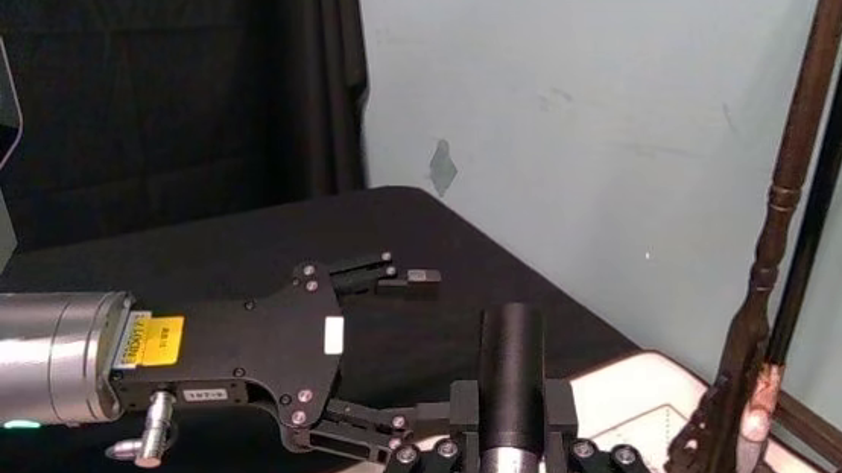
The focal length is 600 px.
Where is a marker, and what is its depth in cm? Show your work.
Pixel: (512, 364)
Opposite edges: (480, 411), (544, 413)
Apparent size = √((544 - 480)² + (413 - 411)²) = 64 px
Physical size ≈ 1.7 cm
Distance from the camera = focal length × physical size / apparent size = 600 × 1.7 / 64 = 15.9 cm
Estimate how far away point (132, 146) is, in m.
0.771
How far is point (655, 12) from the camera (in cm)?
42.5
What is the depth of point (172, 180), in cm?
81.7
